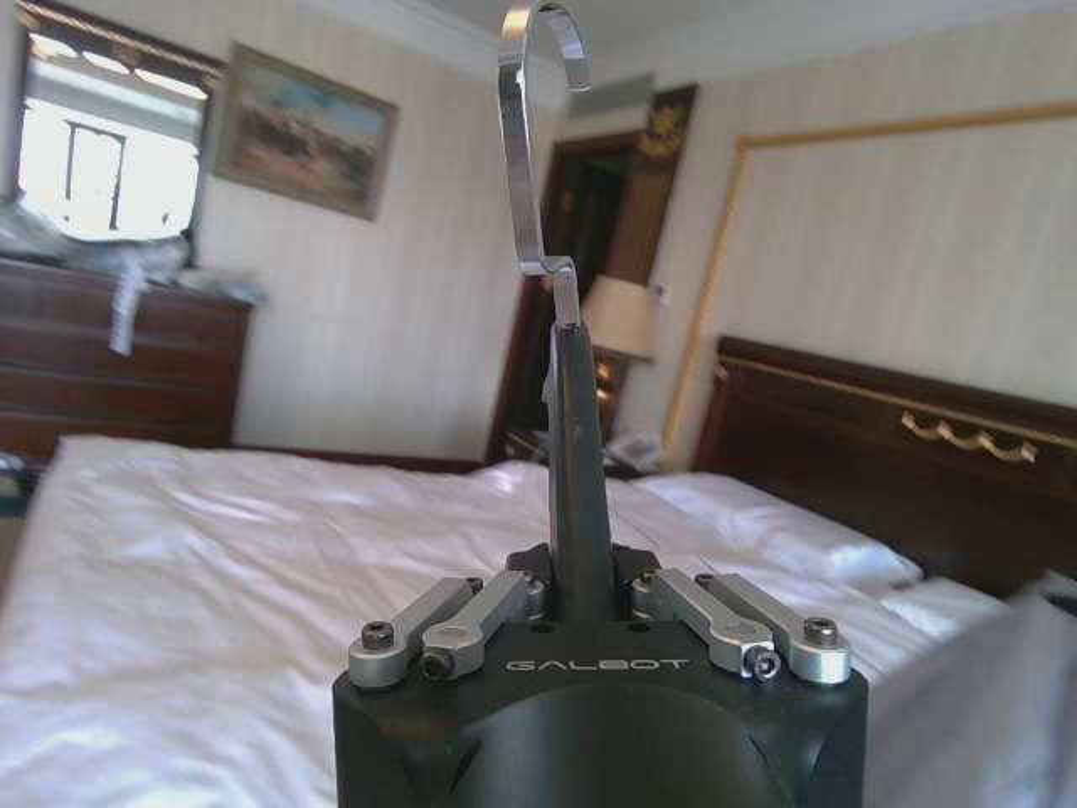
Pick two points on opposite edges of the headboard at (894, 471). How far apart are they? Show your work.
Real span ~ 51.4 cm
Endpoints: (880, 539), (914, 376)
Apparent span = sqrt((914 - 880)**2 + (539 - 376)**2) = 167 px
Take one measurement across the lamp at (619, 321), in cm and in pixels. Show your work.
Real span ~ 33.1 cm
Endpoints: (619, 280), (619, 354)
Apparent span = 354 - 280 = 74 px
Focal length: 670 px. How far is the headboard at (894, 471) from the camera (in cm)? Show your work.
Depth = focal length * real span / apparent span = 670 * 51.4 / 167 = 206.2 cm
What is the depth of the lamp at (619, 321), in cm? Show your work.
Depth = focal length * real span / apparent span = 670 * 33.1 / 74 = 299.7 cm
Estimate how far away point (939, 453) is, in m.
1.929
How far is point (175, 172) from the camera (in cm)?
304.1
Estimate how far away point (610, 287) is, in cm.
289.3
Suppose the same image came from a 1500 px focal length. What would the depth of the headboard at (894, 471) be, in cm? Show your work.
Depth = focal length * real span / apparent span = 1500 * 51.4 / 167 = 461.7 cm
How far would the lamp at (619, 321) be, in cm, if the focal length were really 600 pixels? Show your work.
Depth = focal length * real span / apparent span = 600 * 33.1 / 74 = 268.4 cm
